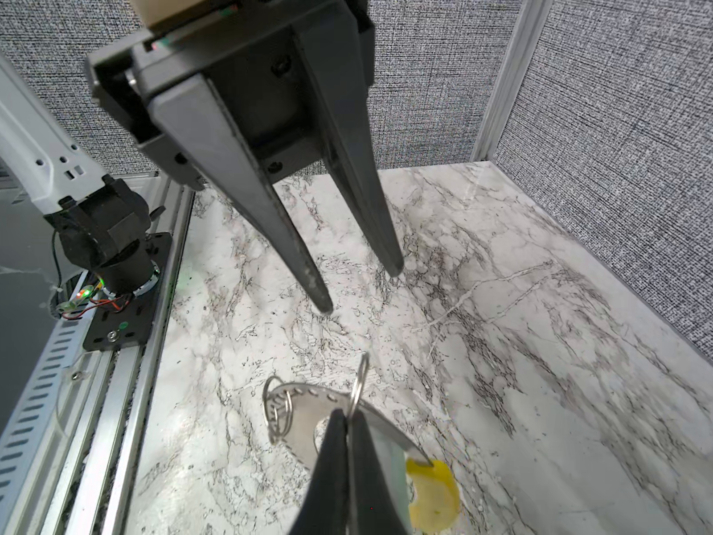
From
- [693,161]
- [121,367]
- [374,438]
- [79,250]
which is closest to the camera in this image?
[374,438]

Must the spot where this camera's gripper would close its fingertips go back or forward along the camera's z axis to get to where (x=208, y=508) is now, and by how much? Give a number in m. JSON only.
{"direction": "forward", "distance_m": 0.183}

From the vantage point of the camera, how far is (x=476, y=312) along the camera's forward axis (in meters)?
0.448

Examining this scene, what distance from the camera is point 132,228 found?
0.350 m

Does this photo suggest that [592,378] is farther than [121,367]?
Yes

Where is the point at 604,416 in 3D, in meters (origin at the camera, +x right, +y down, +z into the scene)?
(0.288, 0.162, 0.361)

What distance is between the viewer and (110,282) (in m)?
0.386

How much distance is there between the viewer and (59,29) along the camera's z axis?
0.468 metres

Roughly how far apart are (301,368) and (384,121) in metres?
0.572

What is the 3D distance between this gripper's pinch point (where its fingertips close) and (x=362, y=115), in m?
0.094

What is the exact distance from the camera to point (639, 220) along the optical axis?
0.510 meters

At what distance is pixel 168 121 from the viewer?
0.290 ft

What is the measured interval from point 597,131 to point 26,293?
3.144ft

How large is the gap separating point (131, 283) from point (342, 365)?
0.991 ft

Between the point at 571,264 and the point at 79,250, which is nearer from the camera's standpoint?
the point at 79,250

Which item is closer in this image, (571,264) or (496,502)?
(496,502)

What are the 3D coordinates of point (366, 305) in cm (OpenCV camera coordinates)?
(1.4, 5.1, 44.2)

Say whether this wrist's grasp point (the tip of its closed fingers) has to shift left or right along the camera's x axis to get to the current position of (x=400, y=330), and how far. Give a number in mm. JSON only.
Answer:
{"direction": "right", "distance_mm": 63}

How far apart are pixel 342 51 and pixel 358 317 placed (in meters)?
0.357

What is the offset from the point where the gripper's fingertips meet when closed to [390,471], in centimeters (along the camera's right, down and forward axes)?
(1.4, 1.7, 0.7)

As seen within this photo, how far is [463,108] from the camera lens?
732mm

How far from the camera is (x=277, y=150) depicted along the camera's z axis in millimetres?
133

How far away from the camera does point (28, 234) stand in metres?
0.483

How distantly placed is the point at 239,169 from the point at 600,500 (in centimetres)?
42.6

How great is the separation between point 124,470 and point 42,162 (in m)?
0.296

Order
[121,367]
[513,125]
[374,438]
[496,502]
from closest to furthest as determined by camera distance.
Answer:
[374,438], [496,502], [121,367], [513,125]

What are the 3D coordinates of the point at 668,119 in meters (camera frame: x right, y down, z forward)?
(0.472, -0.210, 0.456)
